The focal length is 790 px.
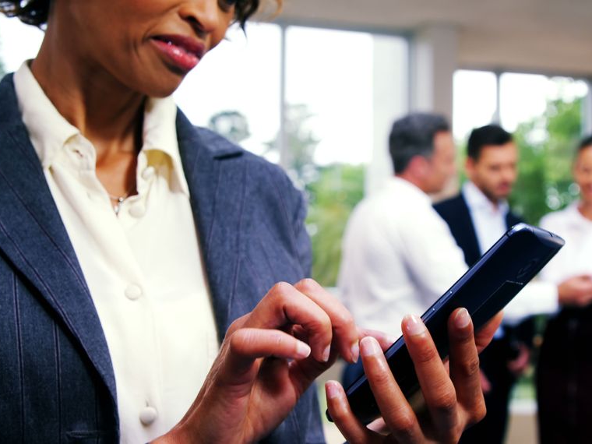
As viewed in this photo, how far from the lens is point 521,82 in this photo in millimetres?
6839

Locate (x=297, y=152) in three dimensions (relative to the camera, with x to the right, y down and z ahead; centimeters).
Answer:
(1, -51, 576)

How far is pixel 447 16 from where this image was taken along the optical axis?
5700 millimetres

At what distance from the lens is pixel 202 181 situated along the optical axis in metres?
1.08

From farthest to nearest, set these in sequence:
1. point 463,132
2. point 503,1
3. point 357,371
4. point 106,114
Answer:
point 463,132 → point 503,1 → point 357,371 → point 106,114

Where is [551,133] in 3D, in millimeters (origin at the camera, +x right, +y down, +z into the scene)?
(2157, -748, 6623)

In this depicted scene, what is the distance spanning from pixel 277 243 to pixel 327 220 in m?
4.67

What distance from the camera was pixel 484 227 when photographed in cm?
357

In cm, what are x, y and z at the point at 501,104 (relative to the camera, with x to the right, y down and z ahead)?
(173, -99, 663)

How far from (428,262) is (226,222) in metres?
1.81

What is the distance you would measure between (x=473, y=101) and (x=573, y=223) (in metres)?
2.73

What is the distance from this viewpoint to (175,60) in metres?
0.98

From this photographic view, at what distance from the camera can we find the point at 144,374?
3.12 feet

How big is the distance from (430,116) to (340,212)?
2573 millimetres

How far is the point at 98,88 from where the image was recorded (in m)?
1.06

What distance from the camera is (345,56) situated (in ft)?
19.5

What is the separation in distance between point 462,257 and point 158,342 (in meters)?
2.13

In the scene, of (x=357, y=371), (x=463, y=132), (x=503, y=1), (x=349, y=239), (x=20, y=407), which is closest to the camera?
(x=20, y=407)

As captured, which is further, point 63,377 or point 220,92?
point 220,92

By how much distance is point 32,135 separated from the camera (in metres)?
1.03

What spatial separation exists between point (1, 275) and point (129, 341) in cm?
16

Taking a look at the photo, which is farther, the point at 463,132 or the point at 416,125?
the point at 463,132

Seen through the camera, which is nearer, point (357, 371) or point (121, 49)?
point (121, 49)
